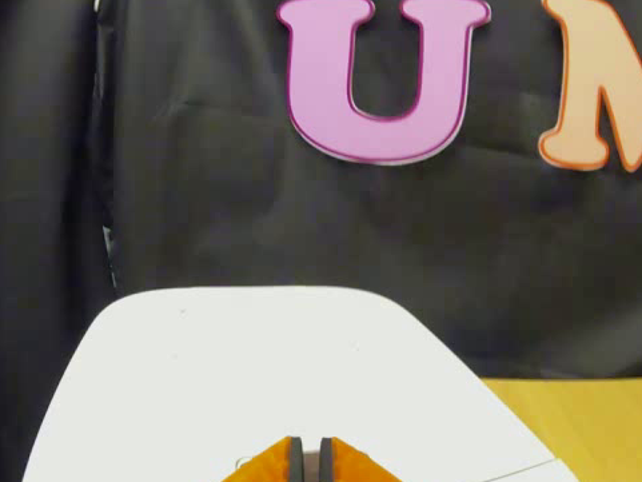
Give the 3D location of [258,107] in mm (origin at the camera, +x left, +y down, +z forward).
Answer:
(94, -231, 613)

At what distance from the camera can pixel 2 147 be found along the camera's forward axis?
16.61 inches

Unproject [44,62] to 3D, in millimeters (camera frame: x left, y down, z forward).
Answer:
(375, -284, 446)

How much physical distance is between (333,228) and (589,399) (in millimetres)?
493

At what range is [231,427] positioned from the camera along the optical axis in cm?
17.6

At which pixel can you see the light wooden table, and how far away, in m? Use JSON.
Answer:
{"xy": [638, 469], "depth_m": 0.333}

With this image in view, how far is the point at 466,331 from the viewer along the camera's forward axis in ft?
2.140

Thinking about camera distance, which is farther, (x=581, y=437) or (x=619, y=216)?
(x=619, y=216)

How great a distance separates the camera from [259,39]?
1.943ft

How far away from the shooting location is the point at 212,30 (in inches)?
22.77

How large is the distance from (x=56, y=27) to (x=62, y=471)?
2.021 ft

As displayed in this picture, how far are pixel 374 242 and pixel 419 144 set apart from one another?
0.180 m

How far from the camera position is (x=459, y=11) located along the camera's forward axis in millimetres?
510

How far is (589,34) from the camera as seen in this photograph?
46.5 centimetres

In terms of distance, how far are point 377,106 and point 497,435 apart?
531 mm

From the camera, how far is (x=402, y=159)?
59.9cm

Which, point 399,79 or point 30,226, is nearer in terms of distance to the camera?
point 30,226
